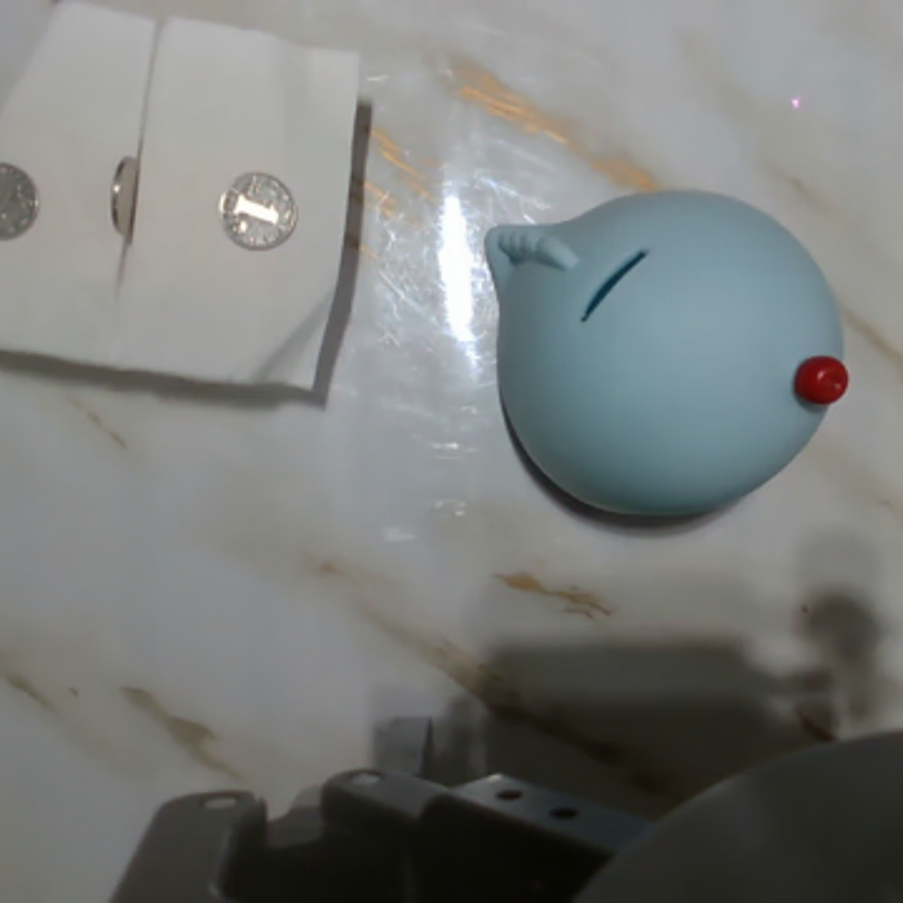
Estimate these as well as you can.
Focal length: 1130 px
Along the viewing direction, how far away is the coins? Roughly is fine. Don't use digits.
thirty-eight centimetres

